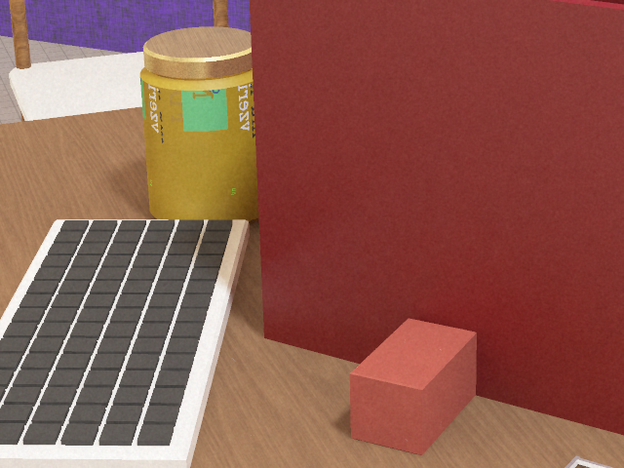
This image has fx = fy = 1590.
1. Is the jar at (200, 125) less than 80 cm away from where the picture was taken?
No.
2. Is the point at (222, 24) nearer to the point the photo was taken from than the point at (244, 23)?
Yes.
3. Give me the depth of the box at (412, 386). Reply in plain English.
The camera depth at the box at (412, 386) is 78.2 cm.
4. Give me the range from the camera to the keyboard at (116, 342). Reply in plain English.
From the look of it, the keyboard at (116, 342) is 88.2 cm from the camera.
5. distance camera the point at (246, 135)
Reply in plain English.
The point at (246, 135) appears at a camera distance of 104.2 cm.
6. Let me know the depth of the point at (507, 342). Reply in plain English.
Seen from the camera, the point at (507, 342) lies at a depth of 82.7 cm.
7. Let me check the distance from the keyboard at (116, 342) to the jar at (200, 125). Reply in plain English.
A string stretched from the keyboard at (116, 342) to the jar at (200, 125) would measure 20.0 cm.
